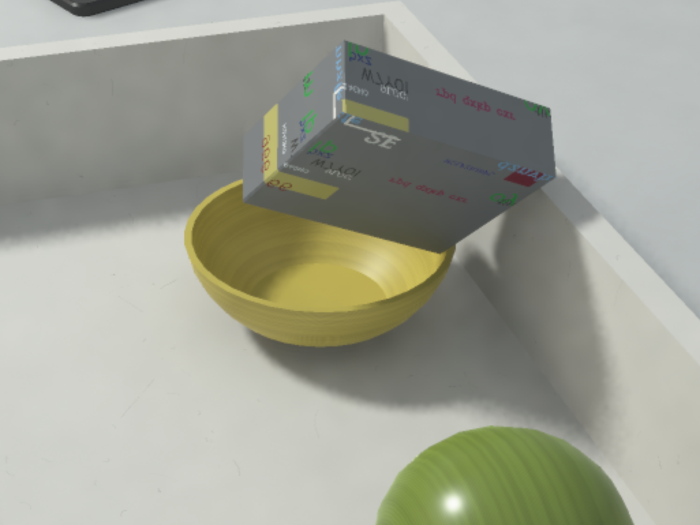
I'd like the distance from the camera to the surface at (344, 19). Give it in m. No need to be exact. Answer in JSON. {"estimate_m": 0.67}
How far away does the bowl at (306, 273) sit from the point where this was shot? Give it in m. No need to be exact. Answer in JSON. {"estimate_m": 0.61}
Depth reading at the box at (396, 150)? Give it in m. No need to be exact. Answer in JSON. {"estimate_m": 0.50}
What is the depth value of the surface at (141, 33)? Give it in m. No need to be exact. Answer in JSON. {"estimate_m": 0.65}
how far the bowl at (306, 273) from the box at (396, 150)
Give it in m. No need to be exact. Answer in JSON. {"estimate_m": 0.13}
